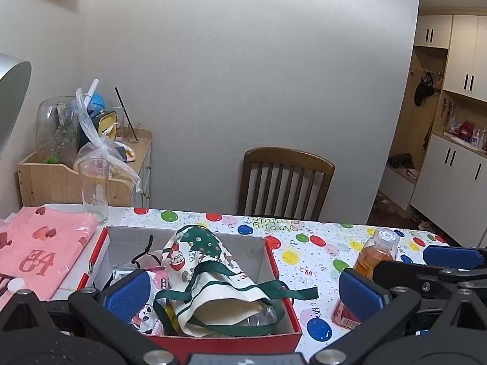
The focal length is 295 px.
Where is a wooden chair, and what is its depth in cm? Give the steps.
Position in the image: (286, 181)
Endpoints: (241, 178), (328, 188)
Span in pixels = √((328 − 241)² + (188 − 178)²) = 88 px
Real span ≈ 43.8 cm
Distance = focal length × real span / span in pixels = 295 × 43.8 / 88 = 146.8 cm
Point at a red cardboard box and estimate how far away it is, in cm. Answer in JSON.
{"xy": [289, 328], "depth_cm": 34.6}
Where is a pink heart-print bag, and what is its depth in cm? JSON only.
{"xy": [32, 254], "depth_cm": 46.6}
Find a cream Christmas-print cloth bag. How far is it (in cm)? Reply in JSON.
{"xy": [205, 273], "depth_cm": 36.0}
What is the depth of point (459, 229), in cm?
209.5
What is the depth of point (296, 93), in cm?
130.2
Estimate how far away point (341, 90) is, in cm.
133.1
